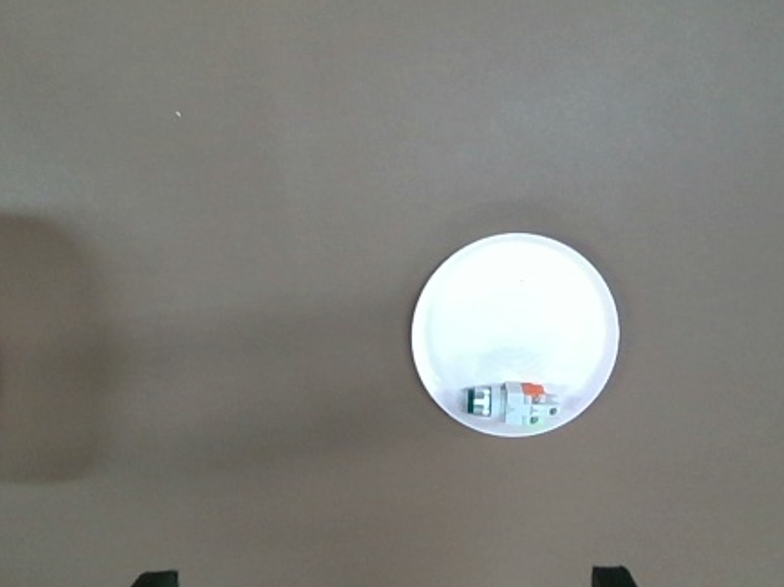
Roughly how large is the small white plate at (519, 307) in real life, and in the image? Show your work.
True size ≈ 18.5 cm
Edge pixels: (442, 408), (588, 262)
Apparent size = sqrt((588 - 442)^2 + (408 - 262)^2) = 206 px
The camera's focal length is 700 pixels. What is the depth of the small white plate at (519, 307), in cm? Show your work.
Depth = focal length * true size / apparent size = 700 * 18.5 / 206 = 62.9 cm
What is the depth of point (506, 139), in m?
0.612
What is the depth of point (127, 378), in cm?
65.6
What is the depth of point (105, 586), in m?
0.694
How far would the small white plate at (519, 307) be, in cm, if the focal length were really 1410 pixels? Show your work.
Depth = focal length * true size / apparent size = 1410 * 18.5 / 206 = 126.6 cm
